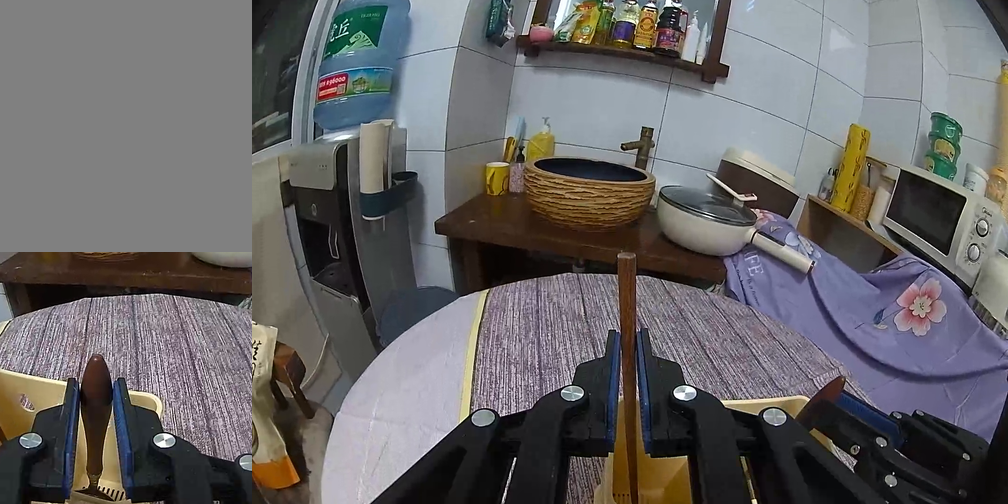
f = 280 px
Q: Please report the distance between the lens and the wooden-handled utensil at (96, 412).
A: 0.122 m
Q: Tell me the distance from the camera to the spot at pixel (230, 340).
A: 0.439 m
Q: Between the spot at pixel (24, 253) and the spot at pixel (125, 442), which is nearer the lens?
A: The spot at pixel (125, 442)
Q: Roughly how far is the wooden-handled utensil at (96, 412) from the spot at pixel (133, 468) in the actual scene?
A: 0.051 m
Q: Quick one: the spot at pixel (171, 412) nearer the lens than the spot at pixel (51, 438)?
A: Nope
